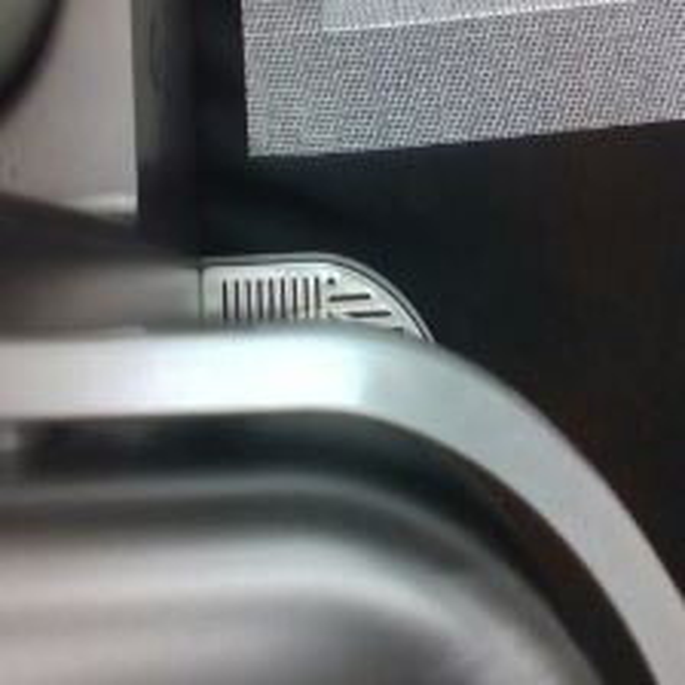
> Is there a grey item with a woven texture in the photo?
Yes, there is.
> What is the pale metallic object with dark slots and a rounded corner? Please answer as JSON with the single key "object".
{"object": "slotted drip tray"}
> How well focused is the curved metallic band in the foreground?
It is blurry.
> Could you work out the distance between the point at (377, 56) and the drip tray located at (316, 298)?
Roughly 0.092 m.
> Give the depth of the drip tray located at (316, 298) relative to the camera.
Roughly 0.367 m.
